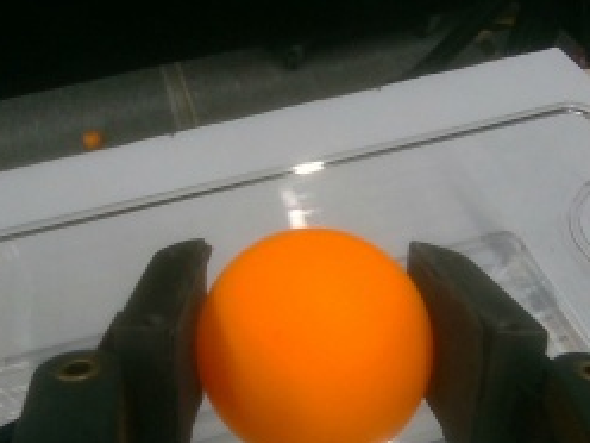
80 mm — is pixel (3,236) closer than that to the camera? no
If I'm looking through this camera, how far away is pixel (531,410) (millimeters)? approximately 73 mm
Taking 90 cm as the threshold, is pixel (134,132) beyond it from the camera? yes
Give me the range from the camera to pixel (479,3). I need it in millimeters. approximately 1333 mm
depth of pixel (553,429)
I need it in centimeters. approximately 6.8 cm
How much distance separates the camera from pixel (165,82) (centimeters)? approximately 132.6 cm
